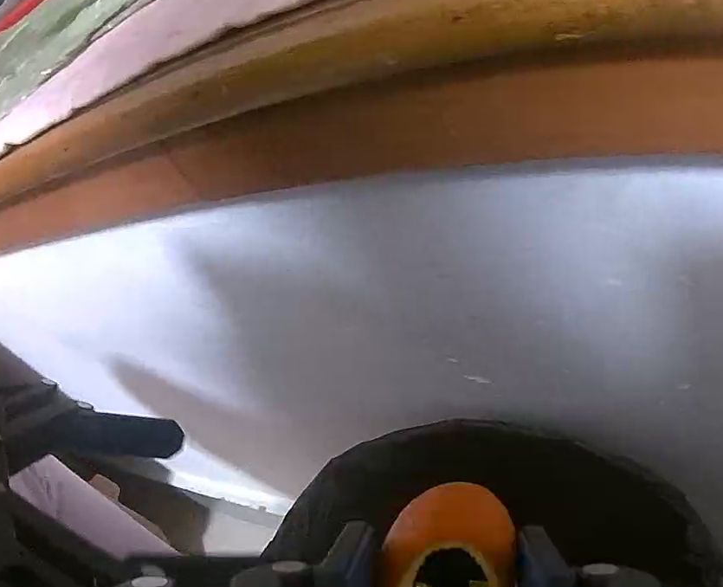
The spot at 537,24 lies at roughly 12.9cm from the camera.
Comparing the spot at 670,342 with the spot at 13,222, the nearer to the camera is the spot at 670,342.
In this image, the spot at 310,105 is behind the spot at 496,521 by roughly 6.7cm.
